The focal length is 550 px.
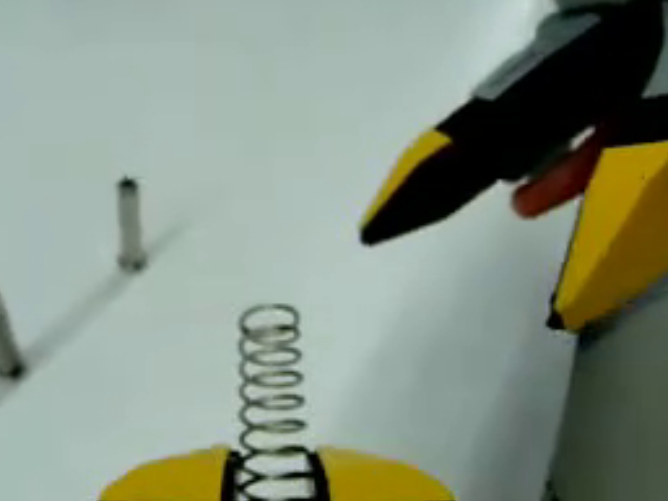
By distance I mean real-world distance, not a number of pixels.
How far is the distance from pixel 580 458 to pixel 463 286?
12.9cm

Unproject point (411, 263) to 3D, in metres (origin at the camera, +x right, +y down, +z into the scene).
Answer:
(0.049, 0.008, 0.342)

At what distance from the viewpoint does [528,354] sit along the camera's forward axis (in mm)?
304

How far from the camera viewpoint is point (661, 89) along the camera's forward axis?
132 mm

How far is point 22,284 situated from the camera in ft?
0.880

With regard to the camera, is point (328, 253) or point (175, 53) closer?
point (328, 253)

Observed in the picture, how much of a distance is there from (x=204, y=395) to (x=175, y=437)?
0.026m

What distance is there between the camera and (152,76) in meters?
0.453

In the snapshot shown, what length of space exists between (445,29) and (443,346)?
0.520 meters

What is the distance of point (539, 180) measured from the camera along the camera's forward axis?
0.691ft

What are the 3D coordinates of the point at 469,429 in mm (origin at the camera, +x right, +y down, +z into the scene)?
(69, 91, 263)

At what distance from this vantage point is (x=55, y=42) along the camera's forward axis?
475 millimetres

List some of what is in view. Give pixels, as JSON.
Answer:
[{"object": "spring", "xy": [269, 382]}]

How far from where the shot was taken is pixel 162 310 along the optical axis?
28.0 cm

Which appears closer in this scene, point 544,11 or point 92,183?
point 92,183

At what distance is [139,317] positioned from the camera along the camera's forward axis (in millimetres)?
273

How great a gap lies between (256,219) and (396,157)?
139 millimetres

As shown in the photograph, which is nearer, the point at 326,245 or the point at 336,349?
the point at 336,349
